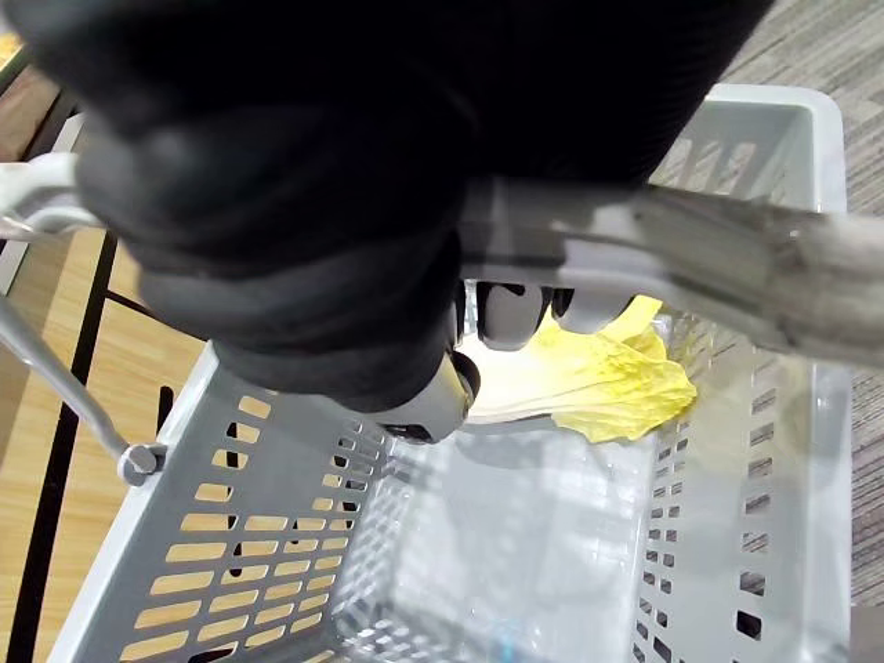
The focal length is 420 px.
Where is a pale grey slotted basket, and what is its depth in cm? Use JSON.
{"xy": [296, 535], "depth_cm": 28.9}
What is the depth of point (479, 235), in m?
0.069
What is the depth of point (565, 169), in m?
0.069
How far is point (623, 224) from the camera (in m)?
0.064
